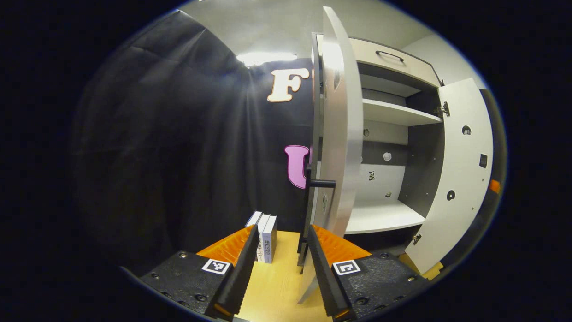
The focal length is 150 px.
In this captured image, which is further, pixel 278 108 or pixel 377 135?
pixel 278 108

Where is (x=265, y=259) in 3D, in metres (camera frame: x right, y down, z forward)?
(-0.096, 0.523, 0.544)

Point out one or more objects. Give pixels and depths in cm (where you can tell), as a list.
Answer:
- shoe cabinet (386, 214): 45.1 cm
- dark handle (389, 55)

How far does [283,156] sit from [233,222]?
2.028ft

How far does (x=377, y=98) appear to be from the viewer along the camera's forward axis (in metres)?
0.514

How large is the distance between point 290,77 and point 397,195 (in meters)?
0.976

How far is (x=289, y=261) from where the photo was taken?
1.885ft

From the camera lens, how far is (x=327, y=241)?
0.341 ft

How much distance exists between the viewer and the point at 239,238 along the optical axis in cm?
10.9

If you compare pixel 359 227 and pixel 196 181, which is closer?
pixel 359 227

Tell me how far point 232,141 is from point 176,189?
472mm

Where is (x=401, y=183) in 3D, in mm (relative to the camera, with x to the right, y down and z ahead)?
(535, 117, 523)

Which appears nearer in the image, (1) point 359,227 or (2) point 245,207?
(1) point 359,227

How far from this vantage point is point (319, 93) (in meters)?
0.329

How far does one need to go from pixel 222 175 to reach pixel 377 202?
88.2cm

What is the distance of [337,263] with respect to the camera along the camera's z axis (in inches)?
2.55

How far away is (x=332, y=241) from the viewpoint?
0.104 m

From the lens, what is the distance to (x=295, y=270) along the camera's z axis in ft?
1.662
